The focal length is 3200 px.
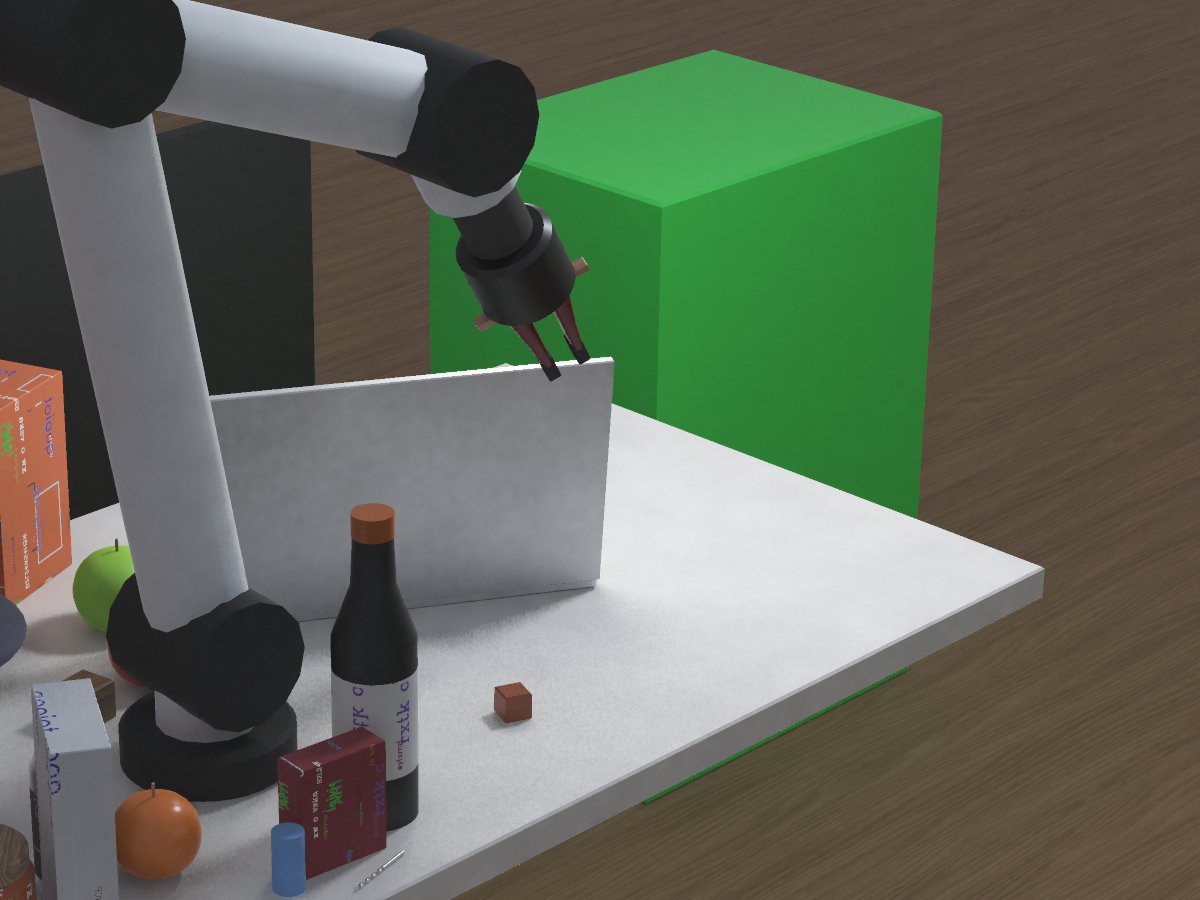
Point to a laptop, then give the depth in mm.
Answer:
(446,474), 2494 mm

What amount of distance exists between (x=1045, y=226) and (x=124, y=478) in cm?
336.9

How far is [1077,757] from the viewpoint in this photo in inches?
143.99

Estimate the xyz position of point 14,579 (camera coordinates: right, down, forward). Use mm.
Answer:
(-464, 103, 2535)

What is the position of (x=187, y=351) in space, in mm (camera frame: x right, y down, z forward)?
(-276, -66, 2143)

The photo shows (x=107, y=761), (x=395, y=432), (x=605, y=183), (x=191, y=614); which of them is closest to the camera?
(x=107, y=761)

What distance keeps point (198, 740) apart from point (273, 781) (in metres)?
0.06

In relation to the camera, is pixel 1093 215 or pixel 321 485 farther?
pixel 1093 215

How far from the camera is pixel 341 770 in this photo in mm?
2156

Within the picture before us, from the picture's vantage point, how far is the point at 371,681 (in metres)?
2.18

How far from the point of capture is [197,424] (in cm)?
216.7

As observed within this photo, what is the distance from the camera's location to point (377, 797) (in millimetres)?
2186

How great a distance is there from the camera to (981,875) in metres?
3.41

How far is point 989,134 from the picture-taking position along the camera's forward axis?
5.81 m

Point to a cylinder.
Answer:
(288, 859)

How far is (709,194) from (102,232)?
1316 mm

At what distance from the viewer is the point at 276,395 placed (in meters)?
2.41

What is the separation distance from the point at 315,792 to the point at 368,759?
4.5 centimetres

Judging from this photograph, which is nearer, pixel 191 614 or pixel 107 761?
pixel 107 761
